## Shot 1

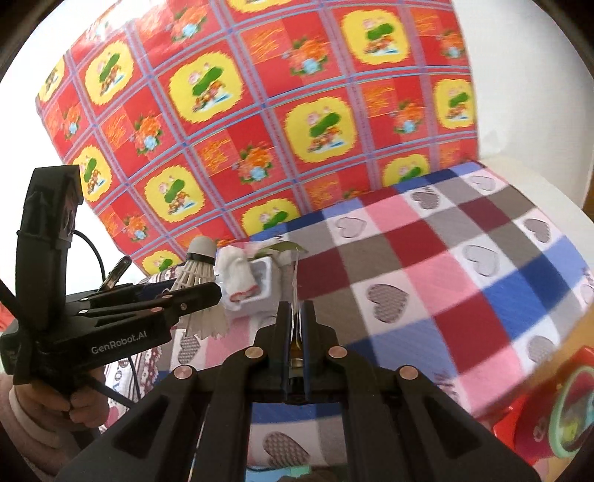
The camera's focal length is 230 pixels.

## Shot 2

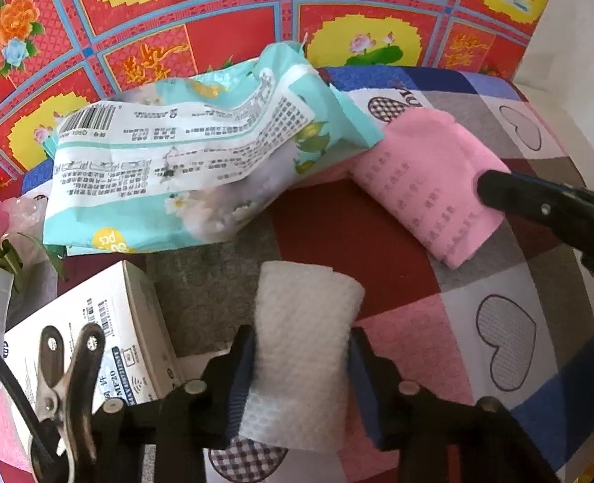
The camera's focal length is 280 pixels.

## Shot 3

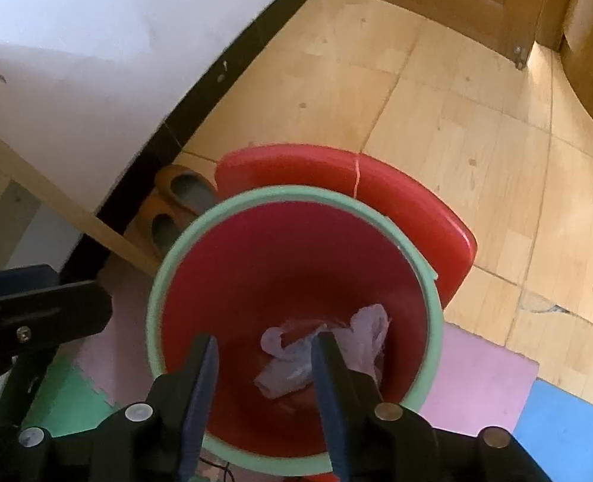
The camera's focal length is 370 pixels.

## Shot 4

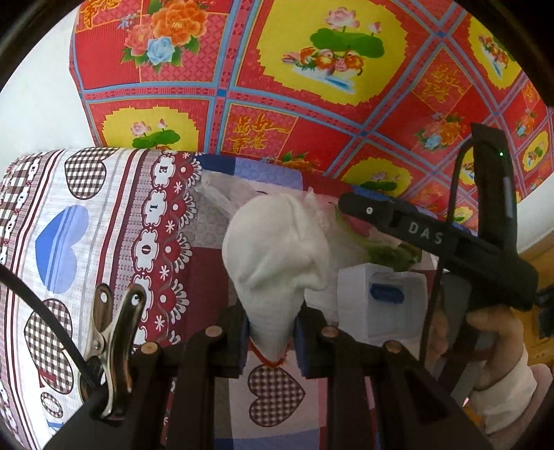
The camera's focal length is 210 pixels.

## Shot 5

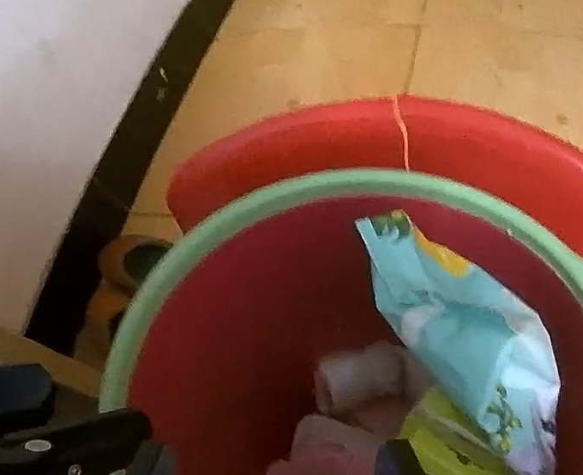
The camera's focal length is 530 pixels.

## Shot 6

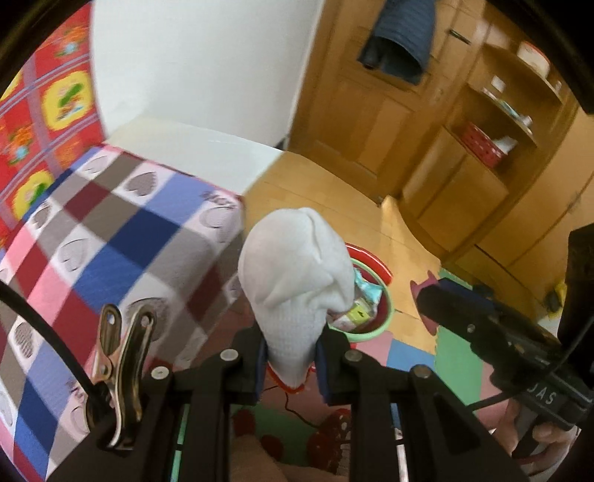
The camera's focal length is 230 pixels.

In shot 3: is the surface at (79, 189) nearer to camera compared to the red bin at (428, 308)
No.
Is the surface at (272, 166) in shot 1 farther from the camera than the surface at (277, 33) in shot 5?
No.
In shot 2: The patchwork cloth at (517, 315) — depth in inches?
~4.7 in.
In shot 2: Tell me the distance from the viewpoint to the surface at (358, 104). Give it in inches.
~7.0 in.
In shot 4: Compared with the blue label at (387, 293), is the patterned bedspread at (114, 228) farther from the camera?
No.
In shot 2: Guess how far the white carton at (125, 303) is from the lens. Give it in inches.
~3.8 in.
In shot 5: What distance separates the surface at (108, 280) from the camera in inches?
~32.1 in.
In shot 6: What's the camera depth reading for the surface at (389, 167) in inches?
~51.5 in.
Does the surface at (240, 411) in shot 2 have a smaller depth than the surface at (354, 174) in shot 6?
Yes.
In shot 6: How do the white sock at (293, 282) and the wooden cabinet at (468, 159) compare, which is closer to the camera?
The white sock.
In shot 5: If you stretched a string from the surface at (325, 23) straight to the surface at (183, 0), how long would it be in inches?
~15.0 in.
